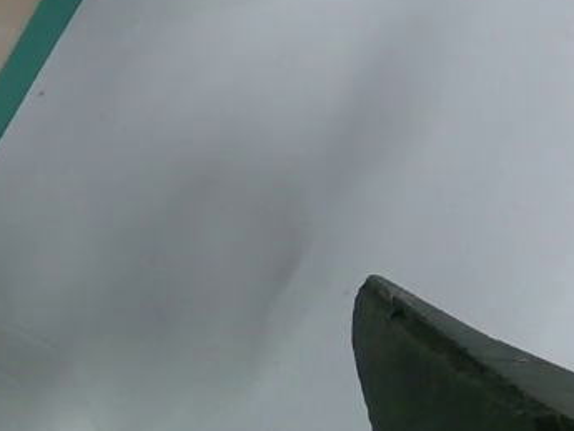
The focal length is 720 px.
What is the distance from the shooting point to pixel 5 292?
0.149 metres

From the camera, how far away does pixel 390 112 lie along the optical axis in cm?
18.4

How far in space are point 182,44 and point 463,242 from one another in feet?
0.296

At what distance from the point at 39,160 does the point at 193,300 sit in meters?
0.049

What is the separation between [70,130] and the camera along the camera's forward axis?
0.493ft

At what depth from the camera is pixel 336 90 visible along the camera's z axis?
0.177 metres

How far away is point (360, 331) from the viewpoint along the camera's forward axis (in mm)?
150

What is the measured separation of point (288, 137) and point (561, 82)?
0.079 meters

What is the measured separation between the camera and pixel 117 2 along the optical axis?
0.496ft

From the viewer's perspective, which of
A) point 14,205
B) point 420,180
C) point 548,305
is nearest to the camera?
point 14,205

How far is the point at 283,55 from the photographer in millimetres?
170

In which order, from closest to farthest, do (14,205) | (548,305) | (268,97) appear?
(14,205) → (268,97) → (548,305)

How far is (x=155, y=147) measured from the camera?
15.9cm

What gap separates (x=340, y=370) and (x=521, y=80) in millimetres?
88

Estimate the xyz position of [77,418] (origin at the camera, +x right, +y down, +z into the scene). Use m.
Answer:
(-0.048, 0.047, 0.160)

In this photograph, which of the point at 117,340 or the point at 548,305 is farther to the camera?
the point at 548,305

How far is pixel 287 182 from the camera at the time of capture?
17.4 centimetres

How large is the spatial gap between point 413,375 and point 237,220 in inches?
2.49

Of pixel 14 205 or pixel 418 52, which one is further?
pixel 418 52

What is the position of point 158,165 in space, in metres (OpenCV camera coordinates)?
(-0.029, -0.011, 0.160)

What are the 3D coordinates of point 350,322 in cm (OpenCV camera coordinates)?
(1.5, 2.7, 18.7)
